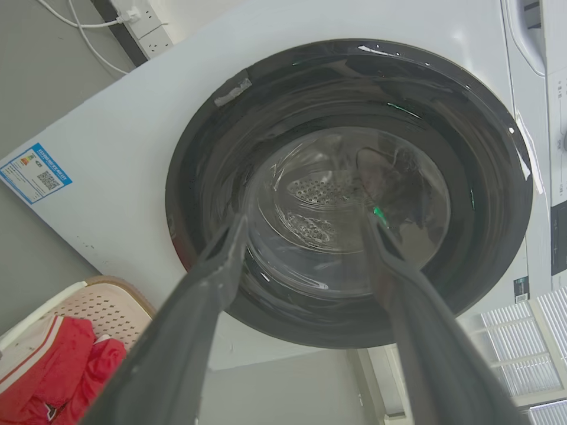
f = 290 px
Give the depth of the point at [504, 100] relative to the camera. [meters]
Roughly 0.325 m.

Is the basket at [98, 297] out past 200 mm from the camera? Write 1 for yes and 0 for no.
1

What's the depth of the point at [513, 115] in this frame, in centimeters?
Roughly 33.4 cm.

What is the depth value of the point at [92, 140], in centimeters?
Roughly 42.9 cm.

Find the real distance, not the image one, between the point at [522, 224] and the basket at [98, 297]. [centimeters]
Roughly 64.0 cm.

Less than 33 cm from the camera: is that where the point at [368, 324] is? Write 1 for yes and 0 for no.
0

